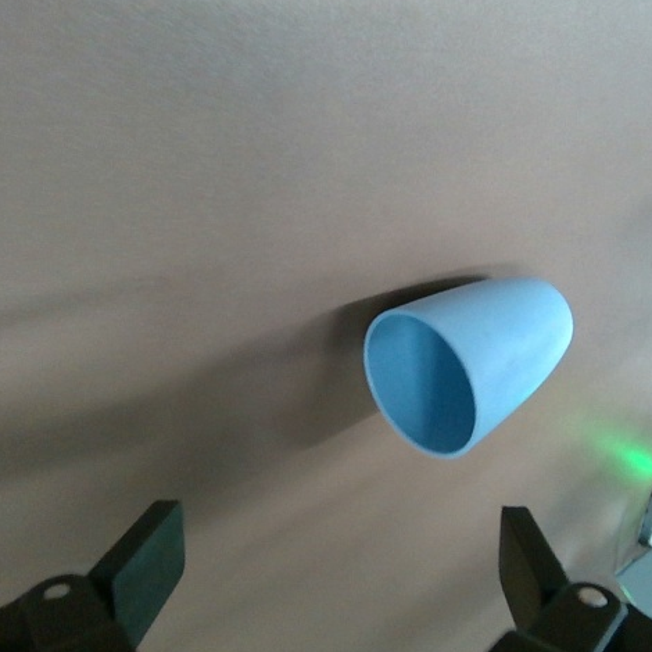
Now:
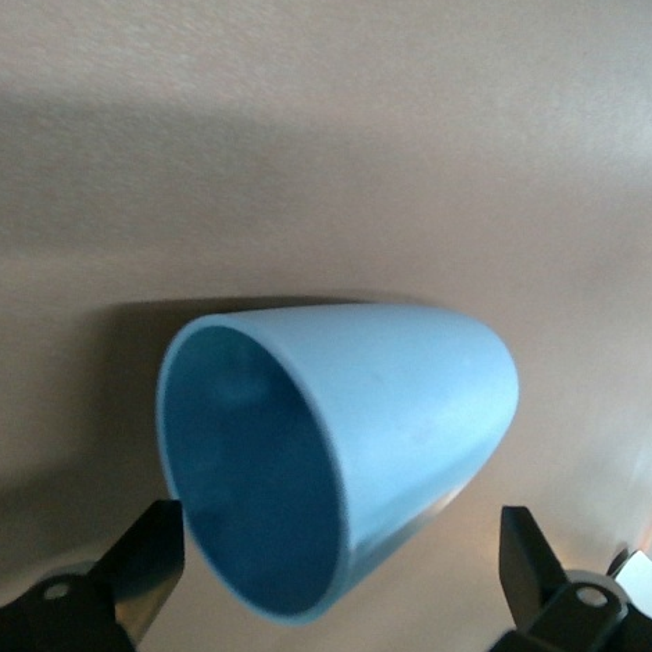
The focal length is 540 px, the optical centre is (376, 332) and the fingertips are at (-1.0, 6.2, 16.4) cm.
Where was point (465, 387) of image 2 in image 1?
[534, 330]
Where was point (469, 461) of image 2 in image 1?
[538, 378]
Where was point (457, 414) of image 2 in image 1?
[531, 346]
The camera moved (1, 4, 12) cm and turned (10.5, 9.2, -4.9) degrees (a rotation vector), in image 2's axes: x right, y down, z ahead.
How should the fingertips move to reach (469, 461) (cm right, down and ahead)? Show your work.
In image 1: (538, 378)
Lens distortion: small, but the parallax is too slight for a reliable depth
Depth ≈ 16.1 cm
Right of the camera = (x - centre x) * depth / focal length = (469 - 376) * 16.1 / 540 = 2.8 cm
Down from the camera = (y - centre y) * depth / focal length = (461 - 332) * 16.1 / 540 = 3.8 cm
From the fingertips = (right, down, depth) - fingertips = (2.8, 3.8, 16.1) - (-1.0, 6.2, 16.4) = (3.8, -2.4, -0.3) cm
Is that point where the fingertips would close? no
